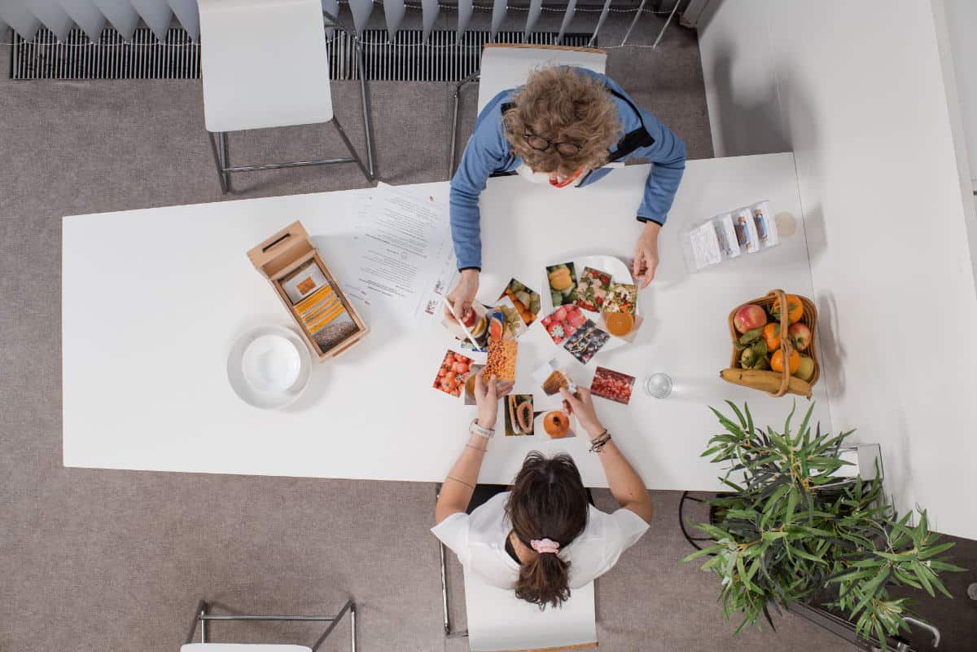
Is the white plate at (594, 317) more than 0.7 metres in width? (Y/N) N
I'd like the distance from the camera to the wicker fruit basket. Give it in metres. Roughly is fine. 1.8
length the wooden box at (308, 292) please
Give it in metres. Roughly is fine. 0.4
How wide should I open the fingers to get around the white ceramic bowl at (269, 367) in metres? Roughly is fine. 0.2
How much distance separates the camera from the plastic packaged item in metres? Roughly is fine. 1.9
